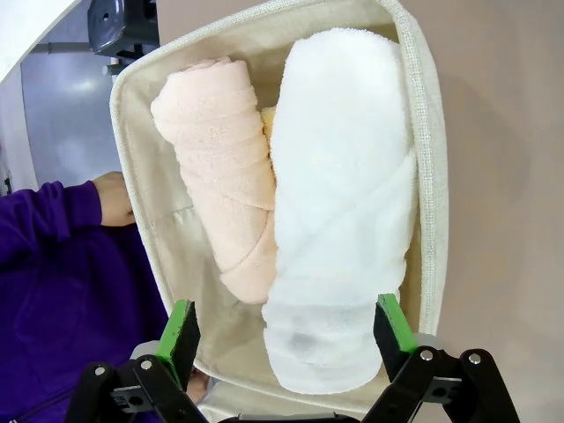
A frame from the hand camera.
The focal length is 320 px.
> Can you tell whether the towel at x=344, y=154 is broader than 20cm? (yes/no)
No.
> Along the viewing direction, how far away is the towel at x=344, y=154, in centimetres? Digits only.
14.1
